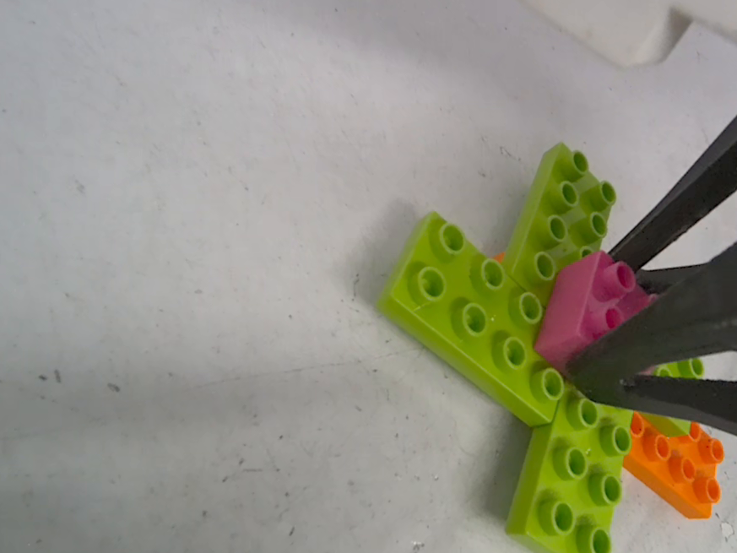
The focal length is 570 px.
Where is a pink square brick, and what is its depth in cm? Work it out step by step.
Location: (596, 300)
Endpoints: (536, 340), (630, 267)
Span in the image = √((630 - 536)² + (340 - 267)²) = 119 px
Physical span ≈ 3.6 cm
Depth = focal length · physical span / span in the image = 570 · 3.6 / 119 = 17.2 cm
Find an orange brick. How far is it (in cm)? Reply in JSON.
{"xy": [669, 462], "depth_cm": 20.5}
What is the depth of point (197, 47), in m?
0.153
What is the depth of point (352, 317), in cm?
16.2
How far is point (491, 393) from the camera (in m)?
0.167
